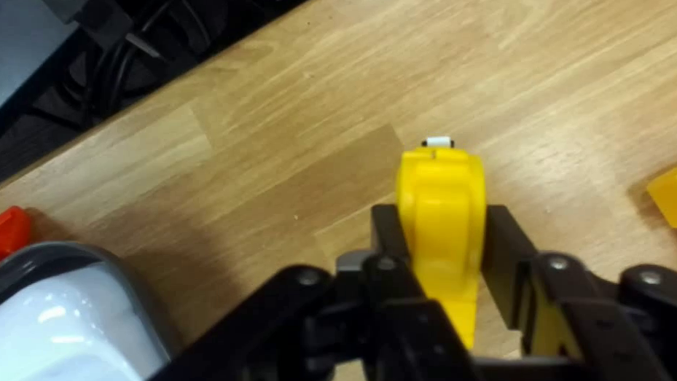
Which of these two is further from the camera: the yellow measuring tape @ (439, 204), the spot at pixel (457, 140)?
spot at pixel (457, 140)
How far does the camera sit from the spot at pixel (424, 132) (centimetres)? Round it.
22
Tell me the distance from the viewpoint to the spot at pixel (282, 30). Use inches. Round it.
9
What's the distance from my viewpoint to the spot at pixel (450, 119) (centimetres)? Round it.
22
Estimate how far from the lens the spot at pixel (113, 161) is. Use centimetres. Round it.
24
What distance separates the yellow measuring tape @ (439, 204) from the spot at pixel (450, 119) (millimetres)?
71
